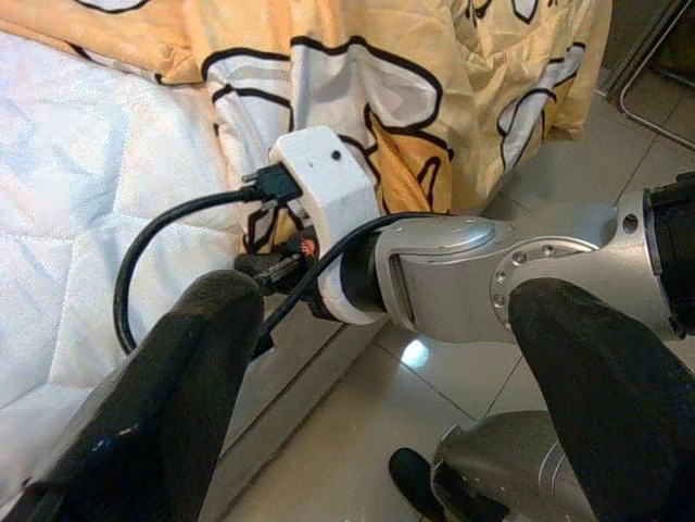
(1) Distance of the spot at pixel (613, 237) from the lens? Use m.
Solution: 0.165
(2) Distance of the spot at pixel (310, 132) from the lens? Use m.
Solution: 0.241
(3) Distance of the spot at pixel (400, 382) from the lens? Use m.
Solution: 0.848
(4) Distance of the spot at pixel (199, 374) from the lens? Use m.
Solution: 0.070
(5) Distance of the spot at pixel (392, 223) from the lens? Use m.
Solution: 0.238
